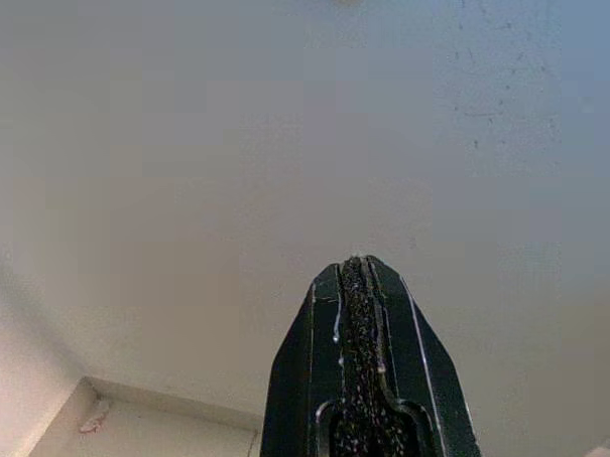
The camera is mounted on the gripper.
Operator: Give the 3D distance separating pixel (414, 144) and pixel (555, 259).
Robot: 6.4 inches.
Operator: Work out how far pixel (452, 403) is from the camera's viewpoint.
Robot: 2.6 inches.
Operator: Is pixel (414, 144) less than 8 inches from the camera? (Y/N)
Robot: N.
